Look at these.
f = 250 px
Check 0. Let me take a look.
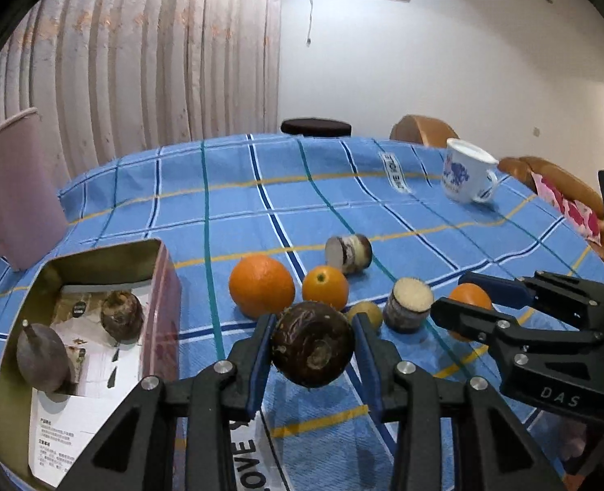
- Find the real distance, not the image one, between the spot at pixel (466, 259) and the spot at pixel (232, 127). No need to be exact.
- Approximately 193 centimeters
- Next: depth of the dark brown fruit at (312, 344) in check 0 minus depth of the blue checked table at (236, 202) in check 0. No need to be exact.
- Approximately -22 centimeters
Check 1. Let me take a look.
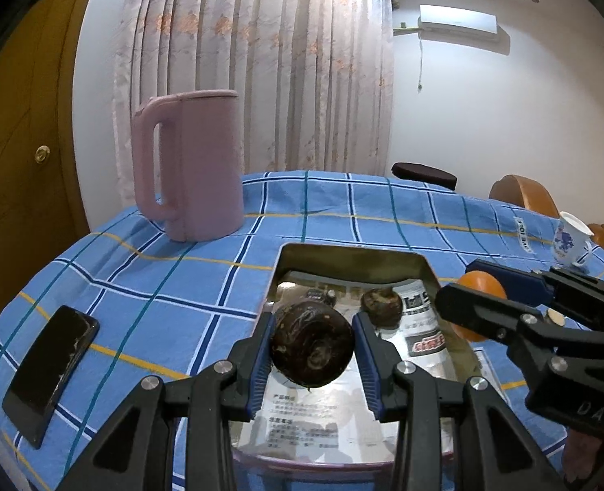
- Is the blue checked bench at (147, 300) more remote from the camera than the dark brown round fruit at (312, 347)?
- Yes
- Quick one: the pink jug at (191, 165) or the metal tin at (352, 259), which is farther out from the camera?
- The pink jug
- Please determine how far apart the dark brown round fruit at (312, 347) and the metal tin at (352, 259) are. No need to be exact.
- Approximately 17 centimeters
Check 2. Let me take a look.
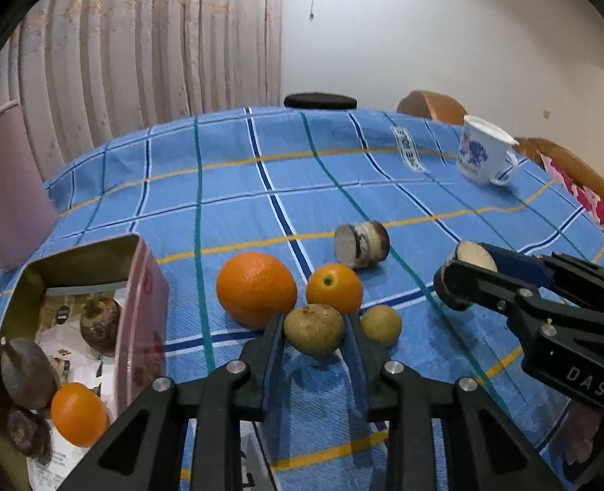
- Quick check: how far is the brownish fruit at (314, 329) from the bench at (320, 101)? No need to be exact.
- Approximately 202 centimeters
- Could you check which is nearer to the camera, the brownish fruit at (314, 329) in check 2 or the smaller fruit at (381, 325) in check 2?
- The brownish fruit
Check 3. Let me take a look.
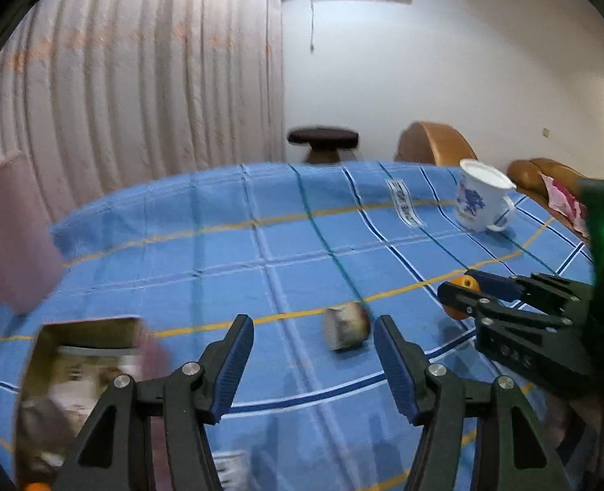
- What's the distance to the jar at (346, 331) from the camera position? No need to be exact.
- Approximately 17 centimeters
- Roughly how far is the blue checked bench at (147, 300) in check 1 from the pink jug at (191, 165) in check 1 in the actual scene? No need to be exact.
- Approximately 18 centimeters
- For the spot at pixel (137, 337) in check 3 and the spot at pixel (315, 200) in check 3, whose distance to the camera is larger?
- The spot at pixel (315, 200) in check 3
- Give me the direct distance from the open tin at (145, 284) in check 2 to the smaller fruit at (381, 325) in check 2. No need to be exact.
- Approximately 14 centimeters
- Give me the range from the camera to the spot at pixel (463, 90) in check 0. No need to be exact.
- Approximately 176 centimeters
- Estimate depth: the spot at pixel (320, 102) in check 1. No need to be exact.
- Approximately 138 centimeters
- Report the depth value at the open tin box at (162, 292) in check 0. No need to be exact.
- Approximately 15 centimeters
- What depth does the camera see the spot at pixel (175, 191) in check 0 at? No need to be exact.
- Approximately 33 centimeters
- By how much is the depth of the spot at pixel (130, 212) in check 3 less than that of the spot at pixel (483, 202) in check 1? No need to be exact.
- 10 centimeters
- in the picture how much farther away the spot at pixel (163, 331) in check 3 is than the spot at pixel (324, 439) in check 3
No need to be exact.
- Approximately 7 centimeters
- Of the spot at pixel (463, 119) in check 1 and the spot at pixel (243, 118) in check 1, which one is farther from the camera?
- The spot at pixel (463, 119) in check 1
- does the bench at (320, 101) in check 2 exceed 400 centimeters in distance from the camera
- No
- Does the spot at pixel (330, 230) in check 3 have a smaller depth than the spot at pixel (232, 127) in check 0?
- Yes
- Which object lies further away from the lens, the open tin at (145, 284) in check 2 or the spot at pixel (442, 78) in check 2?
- The spot at pixel (442, 78) in check 2
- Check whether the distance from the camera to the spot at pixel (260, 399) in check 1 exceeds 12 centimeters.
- No
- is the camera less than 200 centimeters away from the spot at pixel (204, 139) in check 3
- Yes
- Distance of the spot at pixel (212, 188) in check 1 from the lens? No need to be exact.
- Approximately 33 centimeters
